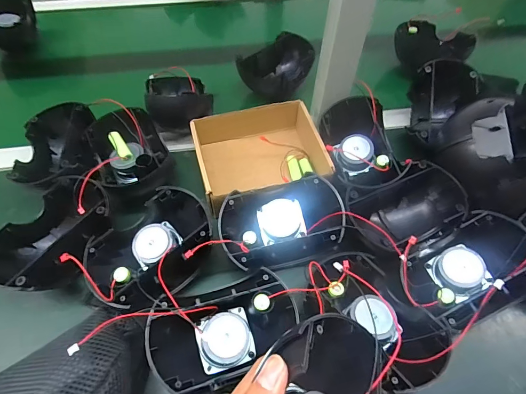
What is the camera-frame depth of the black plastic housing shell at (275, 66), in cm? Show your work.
Edge pixels: (245, 85), (313, 47)
True span parallel to the image plane ≈ 13.2 cm
Apparent span = √((313 − 245)² + (85 − 47)²) = 78 px
Focal length ≈ 340 px
Distance = focal length × true span ÷ apparent span = 340 × 13.2 ÷ 78 = 57.5 cm
